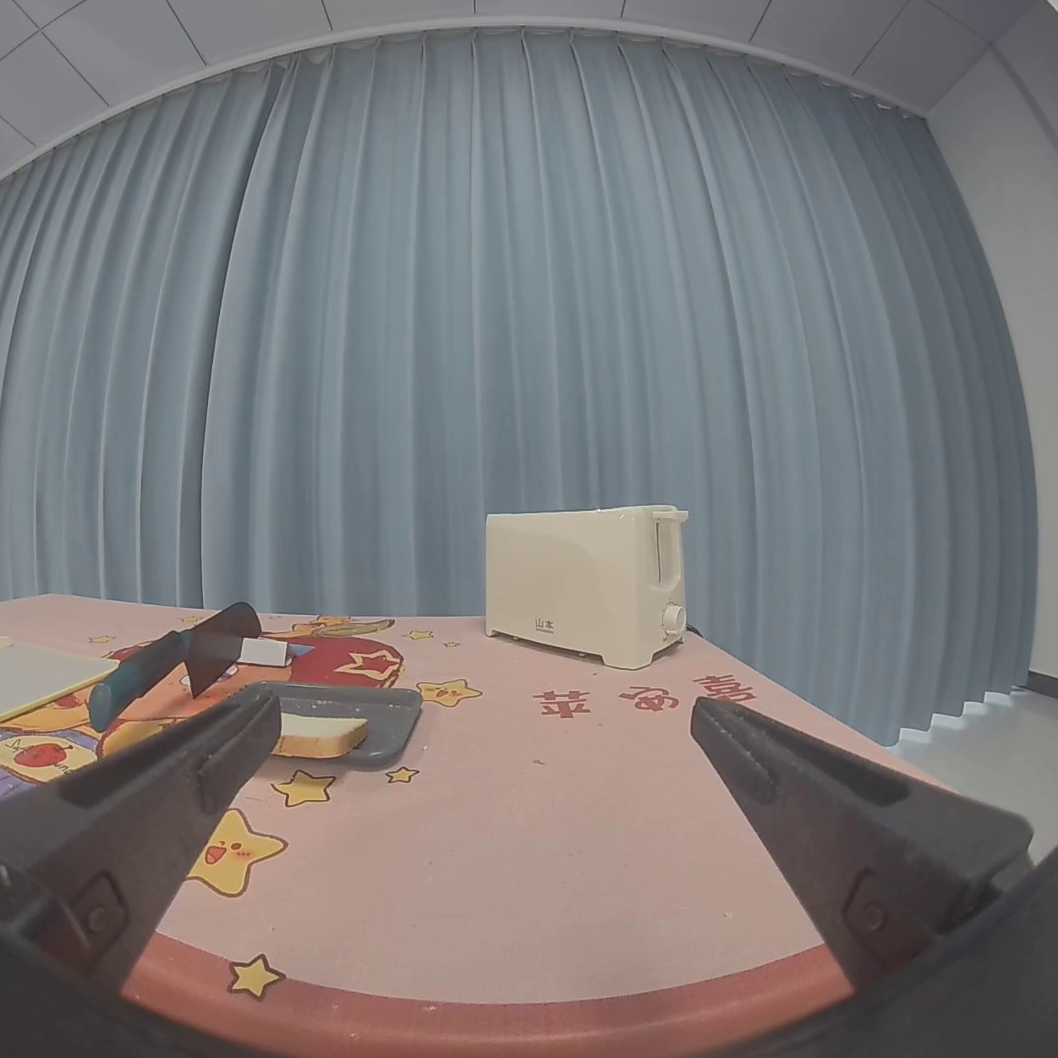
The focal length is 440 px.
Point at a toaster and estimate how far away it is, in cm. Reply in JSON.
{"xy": [594, 578], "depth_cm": 43.4}
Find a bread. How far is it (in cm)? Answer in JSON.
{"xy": [306, 737], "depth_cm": 21.6}
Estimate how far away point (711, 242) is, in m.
1.19
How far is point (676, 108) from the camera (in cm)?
123.1
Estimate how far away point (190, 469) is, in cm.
115.4
